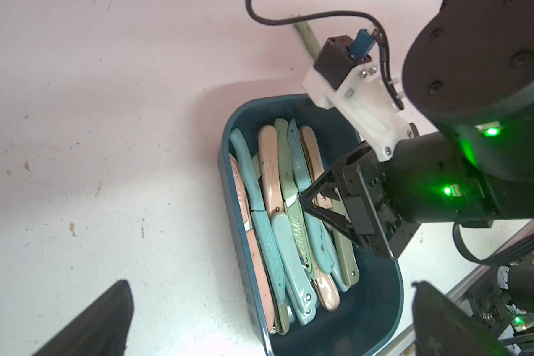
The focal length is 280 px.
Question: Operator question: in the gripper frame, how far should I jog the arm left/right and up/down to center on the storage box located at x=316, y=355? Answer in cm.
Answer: You'd move 4.4cm right and 20.2cm down.

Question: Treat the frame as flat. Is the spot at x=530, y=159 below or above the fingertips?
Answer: In the frame, the spot at x=530, y=159 is above the fingertips.

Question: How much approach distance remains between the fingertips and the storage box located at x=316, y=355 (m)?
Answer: That'd be 0.086m.

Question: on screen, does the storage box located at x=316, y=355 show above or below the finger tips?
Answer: In the image, the storage box located at x=316, y=355 is below the finger tips.

